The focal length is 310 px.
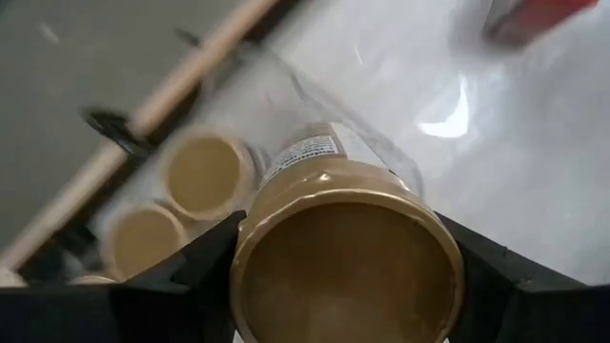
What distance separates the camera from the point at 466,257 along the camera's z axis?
75mm

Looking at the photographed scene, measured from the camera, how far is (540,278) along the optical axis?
0.061 m

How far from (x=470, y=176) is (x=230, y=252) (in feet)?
0.934

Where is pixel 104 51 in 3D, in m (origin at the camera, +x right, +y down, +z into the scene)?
(-0.226, -0.137, 0.341)

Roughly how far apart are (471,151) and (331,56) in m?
0.166

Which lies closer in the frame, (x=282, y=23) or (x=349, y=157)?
(x=349, y=157)

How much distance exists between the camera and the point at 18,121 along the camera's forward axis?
35.1 cm

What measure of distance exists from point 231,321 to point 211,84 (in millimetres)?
276

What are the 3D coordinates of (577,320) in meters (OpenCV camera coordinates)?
(0.043, 0.023, 0.048)

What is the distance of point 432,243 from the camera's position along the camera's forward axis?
0.079m

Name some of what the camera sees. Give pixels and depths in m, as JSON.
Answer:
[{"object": "tan-lidded jar", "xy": [345, 252], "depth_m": 0.082}]

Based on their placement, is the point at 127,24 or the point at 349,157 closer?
the point at 349,157

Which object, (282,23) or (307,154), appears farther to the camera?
(282,23)

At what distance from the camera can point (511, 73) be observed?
29.5 centimetres

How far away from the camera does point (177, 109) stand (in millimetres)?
312

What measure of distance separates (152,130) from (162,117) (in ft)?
0.055

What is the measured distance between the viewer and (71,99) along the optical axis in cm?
34.5

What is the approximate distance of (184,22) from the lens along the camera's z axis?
0.323m
